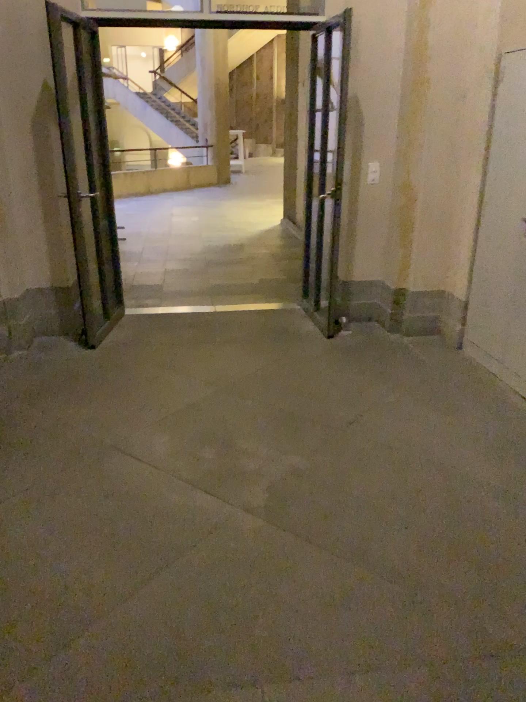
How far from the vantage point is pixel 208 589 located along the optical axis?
2.00 meters

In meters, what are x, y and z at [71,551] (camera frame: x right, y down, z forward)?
(-0.71, 0.77, 2.16)

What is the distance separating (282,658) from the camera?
1.75 meters

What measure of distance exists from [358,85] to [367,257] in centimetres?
123

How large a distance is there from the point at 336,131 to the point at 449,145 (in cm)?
89

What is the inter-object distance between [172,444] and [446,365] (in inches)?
75.9

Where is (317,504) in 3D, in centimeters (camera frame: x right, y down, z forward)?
(24, 68, 245)

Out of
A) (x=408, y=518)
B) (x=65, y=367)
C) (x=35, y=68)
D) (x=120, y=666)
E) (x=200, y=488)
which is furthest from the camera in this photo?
(x=35, y=68)

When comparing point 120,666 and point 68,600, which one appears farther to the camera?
point 68,600

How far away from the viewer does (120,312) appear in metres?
4.81

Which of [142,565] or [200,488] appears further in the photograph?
[200,488]

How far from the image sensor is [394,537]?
2.25m

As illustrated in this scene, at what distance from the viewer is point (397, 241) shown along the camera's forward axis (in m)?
4.25

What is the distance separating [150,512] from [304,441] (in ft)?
2.89

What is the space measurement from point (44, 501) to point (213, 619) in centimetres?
97

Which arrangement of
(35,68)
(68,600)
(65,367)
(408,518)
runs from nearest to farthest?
(68,600) → (408,518) → (65,367) → (35,68)

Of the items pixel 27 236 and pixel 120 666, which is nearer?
pixel 120 666

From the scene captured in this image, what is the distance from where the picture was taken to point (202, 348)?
13.4ft

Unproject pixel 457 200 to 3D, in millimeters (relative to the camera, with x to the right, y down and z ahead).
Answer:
(1350, -986, 4027)

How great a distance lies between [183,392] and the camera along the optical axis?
11.3ft

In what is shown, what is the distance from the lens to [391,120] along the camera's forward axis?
4.01m

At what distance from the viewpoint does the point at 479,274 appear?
12.5 ft

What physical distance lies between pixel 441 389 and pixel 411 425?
1.67 feet
